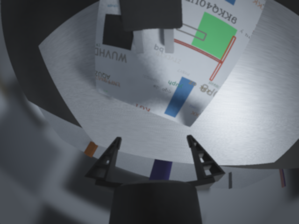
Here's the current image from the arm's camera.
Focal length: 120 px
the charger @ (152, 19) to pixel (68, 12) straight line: 127 mm
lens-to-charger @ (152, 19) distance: 56 mm
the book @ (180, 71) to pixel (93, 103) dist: 157 mm
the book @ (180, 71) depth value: 90 mm
